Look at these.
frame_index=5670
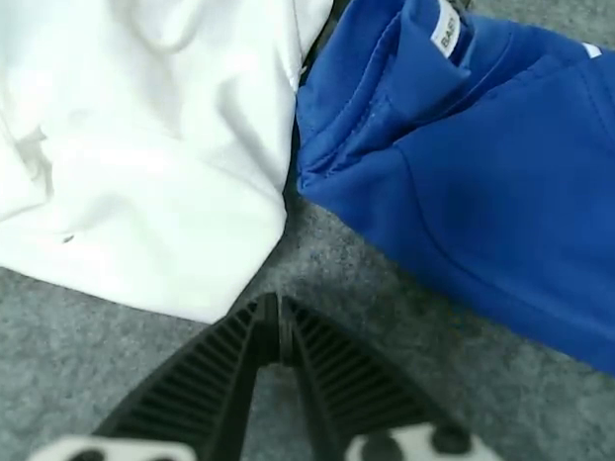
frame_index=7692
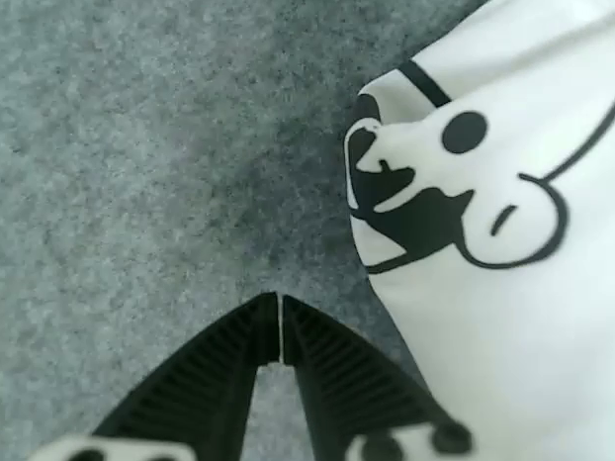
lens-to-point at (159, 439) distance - 3 inches
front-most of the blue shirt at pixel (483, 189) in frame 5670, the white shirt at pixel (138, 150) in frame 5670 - the white shirt
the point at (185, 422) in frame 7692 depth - 3 inches
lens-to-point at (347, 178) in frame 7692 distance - 6 inches
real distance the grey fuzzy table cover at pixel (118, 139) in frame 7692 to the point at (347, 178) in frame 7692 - 3 inches
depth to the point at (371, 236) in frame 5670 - 6 inches
